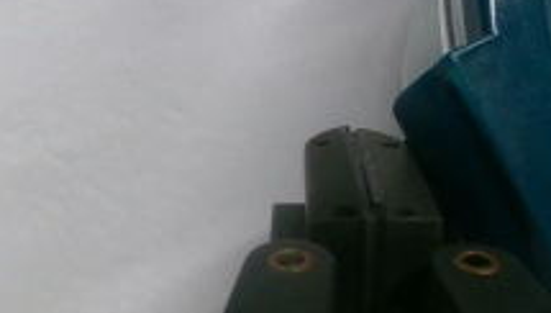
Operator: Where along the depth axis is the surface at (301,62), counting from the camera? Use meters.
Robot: 0.143 m
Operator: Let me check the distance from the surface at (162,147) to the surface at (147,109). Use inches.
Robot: 0.4 in
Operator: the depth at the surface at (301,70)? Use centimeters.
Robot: 14.3 cm
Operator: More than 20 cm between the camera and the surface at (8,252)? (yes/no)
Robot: No
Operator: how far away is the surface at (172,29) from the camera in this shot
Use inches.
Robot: 5.5 in
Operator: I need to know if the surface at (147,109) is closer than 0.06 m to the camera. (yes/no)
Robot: No
